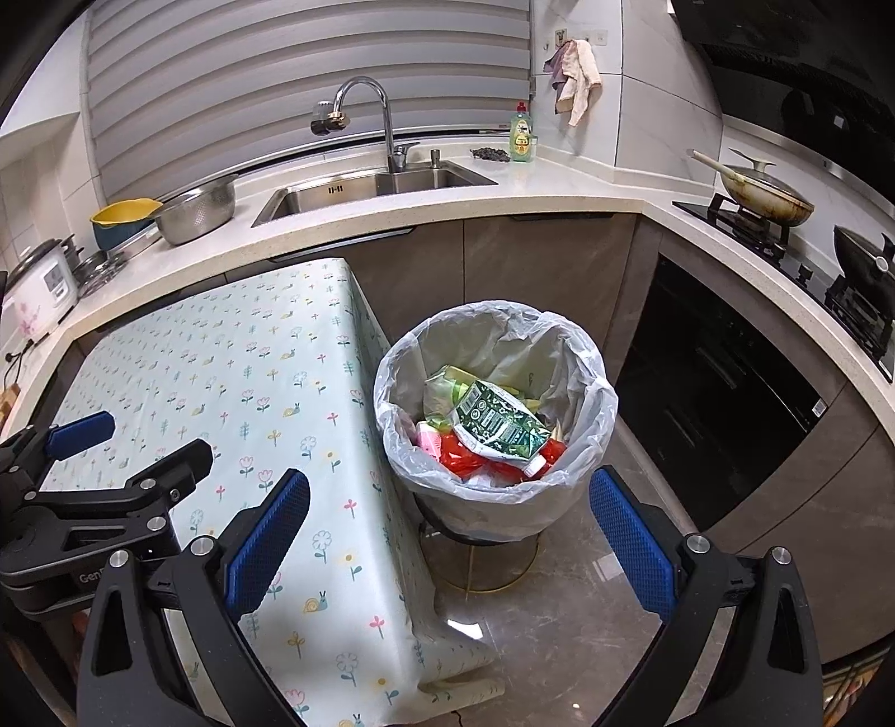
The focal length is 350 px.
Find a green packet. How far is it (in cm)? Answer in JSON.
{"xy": [492, 423], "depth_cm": 39.8}
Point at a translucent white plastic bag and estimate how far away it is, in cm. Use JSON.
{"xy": [520, 347], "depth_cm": 44.6}
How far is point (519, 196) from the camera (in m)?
0.66
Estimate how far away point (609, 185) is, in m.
0.81
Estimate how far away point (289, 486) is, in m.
0.10
